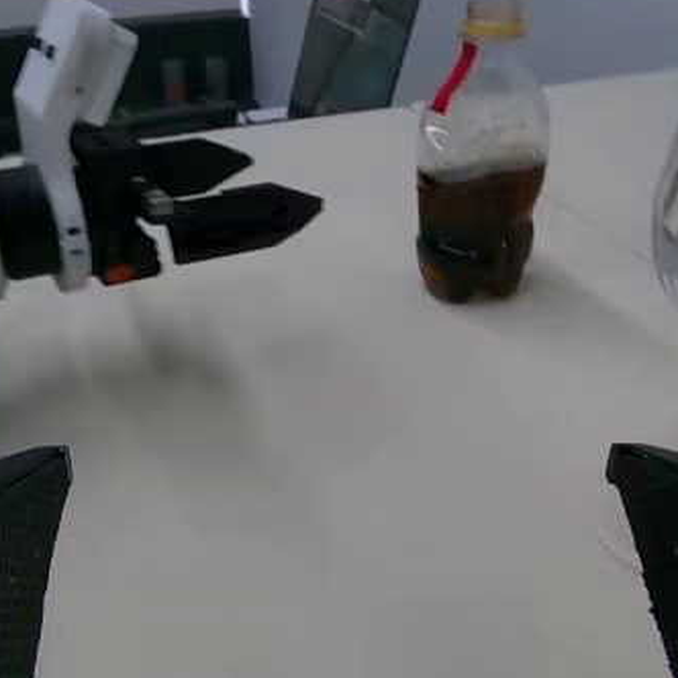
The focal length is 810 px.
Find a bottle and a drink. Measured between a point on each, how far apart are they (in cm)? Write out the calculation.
Bottle: at (482, 139), depth ≈ 39.1 cm
Drink: at (478, 229), depth ≈ 41.2 cm
Gap in the image plane ≈ 4.0 cm
Depth gap = 41.2 − 39.1 = 2.1 cm
Total distance = √(gap in the image plane² + depth gap²) = √(4.0² + 2.1²) = 4.5 cm
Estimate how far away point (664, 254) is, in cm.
23.8
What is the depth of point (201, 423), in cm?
37.9
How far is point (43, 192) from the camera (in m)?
0.341
